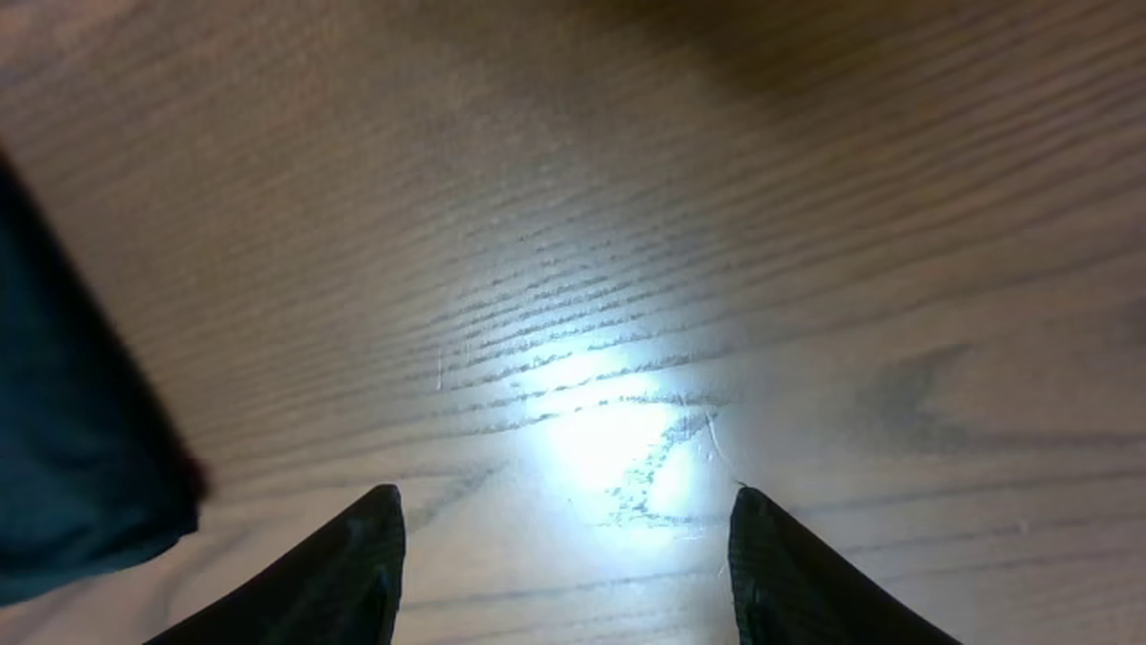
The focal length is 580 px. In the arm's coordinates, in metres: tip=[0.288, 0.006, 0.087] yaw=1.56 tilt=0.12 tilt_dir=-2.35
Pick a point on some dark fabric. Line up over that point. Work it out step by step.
Dark fabric: pixel (101, 486)
Going straight down, the gripper lands at: (596, 323)
Offset right in the picture ~ -0.182 m
Offset up in the picture ~ -0.065 m
Picture right, in the arm's axes = (cos(yaw), sin(yaw)) = (cos(1.56), sin(1.56)) = (0.011, 1.000)
Picture up, in the arm's axes = (-sin(yaw), cos(yaw)) = (-1.000, 0.011)
Move = offset right * picture right + offset up * picture up = -0.182 * (0.011, 1.000) + (-0.065) * (-1.000, 0.011) = (0.063, -0.183) m
Target = tip + move = (0.288, 0.006) + (0.063, -0.183) = (0.351, -0.177) m
Distance to move = sqrt(0.063**2 + (-0.183)**2) = 0.194 m
Lined up to begin with (within 0.02 m)? 0.194 >= 0.02, so no
